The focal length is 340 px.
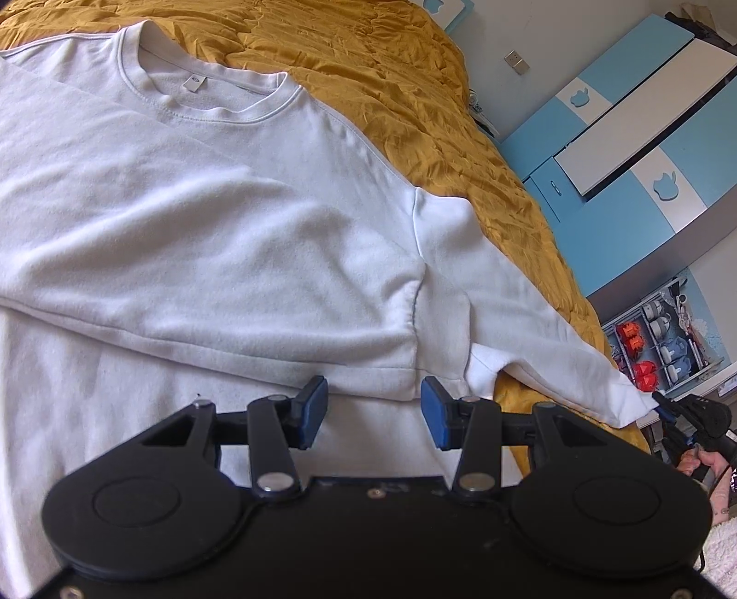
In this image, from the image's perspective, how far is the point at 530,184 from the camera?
174.3cm

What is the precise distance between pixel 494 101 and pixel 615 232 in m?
1.079

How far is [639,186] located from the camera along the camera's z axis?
46.68 inches

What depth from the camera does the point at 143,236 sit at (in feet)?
0.455

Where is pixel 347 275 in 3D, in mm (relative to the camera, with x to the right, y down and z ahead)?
(-19, -15, 216)

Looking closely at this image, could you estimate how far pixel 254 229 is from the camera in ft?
0.602

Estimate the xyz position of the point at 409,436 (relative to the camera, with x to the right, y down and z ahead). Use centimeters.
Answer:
(1.7, 7.5, 17.5)

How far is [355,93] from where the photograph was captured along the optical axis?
387 mm

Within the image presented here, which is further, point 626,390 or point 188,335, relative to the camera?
point 626,390

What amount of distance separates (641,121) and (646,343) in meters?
1.155

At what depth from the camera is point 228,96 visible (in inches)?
9.67

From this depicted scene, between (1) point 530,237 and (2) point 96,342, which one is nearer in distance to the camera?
(2) point 96,342

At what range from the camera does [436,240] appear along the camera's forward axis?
30.0 centimetres

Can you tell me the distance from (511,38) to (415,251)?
1.918 m

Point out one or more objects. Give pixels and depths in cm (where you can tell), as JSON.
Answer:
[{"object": "shelf rack", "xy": [658, 341], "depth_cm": 131.5}, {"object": "yellow bed cover", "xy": [414, 83]}, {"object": "white long-sleeved sweatshirt", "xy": [193, 221], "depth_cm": 16.1}]

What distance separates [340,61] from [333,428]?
700 mm

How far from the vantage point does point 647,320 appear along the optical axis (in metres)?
1.357

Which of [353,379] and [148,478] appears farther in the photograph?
[353,379]
